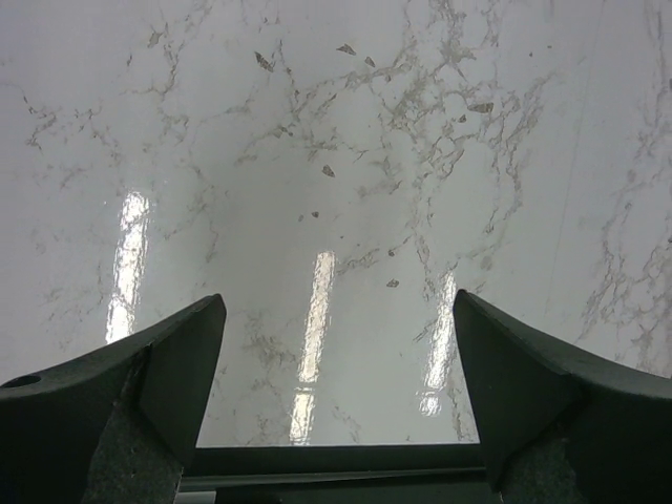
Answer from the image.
Seen from the camera, the spot at pixel (264, 352) lies at a depth of 30.8 centimetres.
Looking at the spot at pixel (466, 81) and the spot at pixel (92, 46), the one further back is the spot at pixel (466, 81).
From the viewpoint of this photo, the spot at pixel (418, 122) is 33.0 centimetres away.
The spot at pixel (302, 244) lies at roughly 30.9 centimetres from the camera.
From the viewpoint of this photo, the spot at pixel (176, 295) is 28.4 centimetres away.
In this image, the depth of the spot at pixel (368, 340) is roughly 33.6 centimetres.
